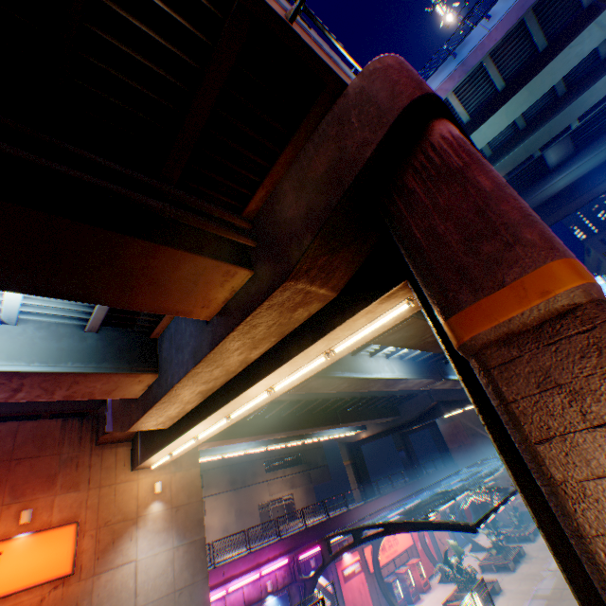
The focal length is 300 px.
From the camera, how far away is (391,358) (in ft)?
64.4

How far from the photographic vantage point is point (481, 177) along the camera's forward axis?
152 inches

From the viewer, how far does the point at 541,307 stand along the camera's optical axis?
3172mm

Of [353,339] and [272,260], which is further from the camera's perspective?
[353,339]

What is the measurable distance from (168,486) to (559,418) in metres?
16.6

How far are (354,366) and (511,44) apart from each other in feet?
78.3

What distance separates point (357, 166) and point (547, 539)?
5.34 metres

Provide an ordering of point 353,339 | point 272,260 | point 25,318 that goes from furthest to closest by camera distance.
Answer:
point 25,318
point 353,339
point 272,260

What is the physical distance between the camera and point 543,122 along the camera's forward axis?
2480cm

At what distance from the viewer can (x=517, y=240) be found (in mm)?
3404

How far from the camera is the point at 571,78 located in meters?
23.4

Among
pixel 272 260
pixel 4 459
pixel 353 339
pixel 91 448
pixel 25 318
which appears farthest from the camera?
pixel 91 448

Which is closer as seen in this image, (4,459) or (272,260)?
(272,260)

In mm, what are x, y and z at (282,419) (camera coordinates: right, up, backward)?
(-1701, -9769, -25312)

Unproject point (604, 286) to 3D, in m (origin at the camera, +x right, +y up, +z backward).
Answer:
(50.11, 2.75, -50.34)

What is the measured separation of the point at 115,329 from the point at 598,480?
10716 millimetres

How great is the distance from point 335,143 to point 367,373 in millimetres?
13881

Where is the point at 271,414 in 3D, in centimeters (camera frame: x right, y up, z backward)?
(-252, -885, -2411)

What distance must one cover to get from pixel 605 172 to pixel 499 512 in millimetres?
41977

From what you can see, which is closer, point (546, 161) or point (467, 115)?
point (467, 115)

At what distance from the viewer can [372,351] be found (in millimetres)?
18016

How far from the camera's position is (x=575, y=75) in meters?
23.2

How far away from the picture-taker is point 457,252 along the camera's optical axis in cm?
387
